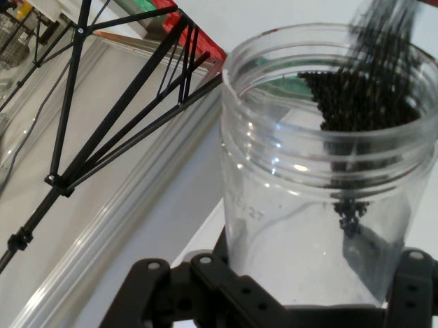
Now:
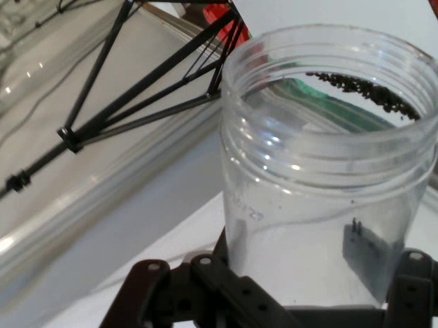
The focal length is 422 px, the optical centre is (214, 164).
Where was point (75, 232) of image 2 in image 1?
[95, 275]
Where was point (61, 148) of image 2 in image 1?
[53, 196]
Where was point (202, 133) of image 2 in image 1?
[192, 144]
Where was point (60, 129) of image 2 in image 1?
[47, 177]
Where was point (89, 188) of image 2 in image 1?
[96, 228]
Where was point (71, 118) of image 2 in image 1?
[54, 163]
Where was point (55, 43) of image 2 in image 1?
[42, 96]
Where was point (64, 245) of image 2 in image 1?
[86, 290]
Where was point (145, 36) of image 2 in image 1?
[122, 66]
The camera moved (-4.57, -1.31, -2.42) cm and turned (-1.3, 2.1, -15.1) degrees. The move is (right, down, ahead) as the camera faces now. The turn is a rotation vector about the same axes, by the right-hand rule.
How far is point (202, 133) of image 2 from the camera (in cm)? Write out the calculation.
Match in image 1: (192, 144)
Lens distortion: small
Corrected for the turn = (192, 144) rotated by (1.3, -2.1, 15.1) degrees = (184, 127)
Disparity in x = 184 - 202 = -18 px
Pixels from centre = 184 - 214 = -30 px
Depth = (focal length * move right - pixels from centre * move ahead) / disparity = (422 * (-4.57) - (-30) * (-2.42)) / (-18) = (-1928.54 - 72.6) / (-18) = -2001.14 / (-18) = 111.2 cm
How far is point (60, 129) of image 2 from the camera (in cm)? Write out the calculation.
Match in image 1: (47, 177)
Lens distortion: small
Corrected for the turn = (47, 177) rotated by (1.3, -2.1, 15.1) degrees = (33, 121)
Disparity in x = 33 - 60 = -27 px
Pixels from centre = 33 - 214 = -181 px
Depth = (focal length * move right - pixels from centre * move ahead) / disparity = (422 * (-4.57) - (-181) * (-2.42)) / (-27) = (-1928.54 - 438.02) / (-27) = -2366.56 / (-27) = 87.7 cm
